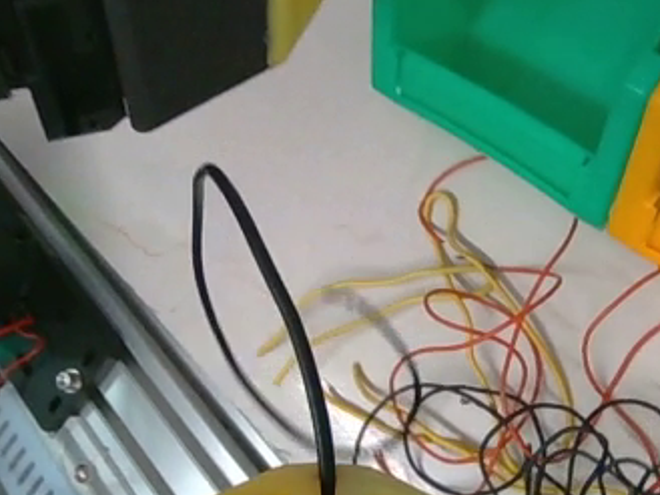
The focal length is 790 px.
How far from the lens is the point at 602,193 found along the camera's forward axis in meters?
0.278

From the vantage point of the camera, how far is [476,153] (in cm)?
35.4

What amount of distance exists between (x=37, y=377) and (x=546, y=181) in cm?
30.7

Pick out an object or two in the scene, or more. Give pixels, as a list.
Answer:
- cables (564, 433)

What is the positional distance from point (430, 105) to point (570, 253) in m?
0.085

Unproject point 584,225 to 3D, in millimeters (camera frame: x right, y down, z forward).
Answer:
(105, -9, 326)

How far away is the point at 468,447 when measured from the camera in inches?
13.12

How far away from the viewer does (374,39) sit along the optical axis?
0.325 meters

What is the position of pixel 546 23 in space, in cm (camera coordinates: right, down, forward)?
(9.5, -9.9, 34.5)

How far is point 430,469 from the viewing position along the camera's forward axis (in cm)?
34.1

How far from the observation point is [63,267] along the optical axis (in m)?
0.459

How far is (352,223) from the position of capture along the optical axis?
378 mm

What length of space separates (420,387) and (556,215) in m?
0.095

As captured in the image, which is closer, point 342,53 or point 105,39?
point 105,39

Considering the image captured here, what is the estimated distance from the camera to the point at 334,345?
0.372 m

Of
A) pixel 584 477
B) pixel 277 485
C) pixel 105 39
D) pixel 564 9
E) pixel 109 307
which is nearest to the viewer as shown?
pixel 277 485

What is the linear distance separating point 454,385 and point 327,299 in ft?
0.244

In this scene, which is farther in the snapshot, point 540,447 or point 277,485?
point 540,447
